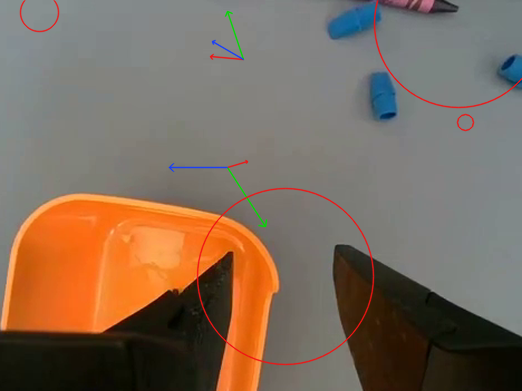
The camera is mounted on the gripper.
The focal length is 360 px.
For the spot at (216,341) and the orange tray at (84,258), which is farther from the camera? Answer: orange tray at (84,258)
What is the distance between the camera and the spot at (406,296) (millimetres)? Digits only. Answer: 73
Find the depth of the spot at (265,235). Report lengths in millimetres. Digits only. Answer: 193
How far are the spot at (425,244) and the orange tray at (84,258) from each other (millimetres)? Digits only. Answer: 175
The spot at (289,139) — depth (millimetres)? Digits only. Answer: 191
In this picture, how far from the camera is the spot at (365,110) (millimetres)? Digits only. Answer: 190
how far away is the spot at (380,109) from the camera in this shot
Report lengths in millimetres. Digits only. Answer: 182
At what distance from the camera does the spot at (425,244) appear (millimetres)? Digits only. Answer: 192
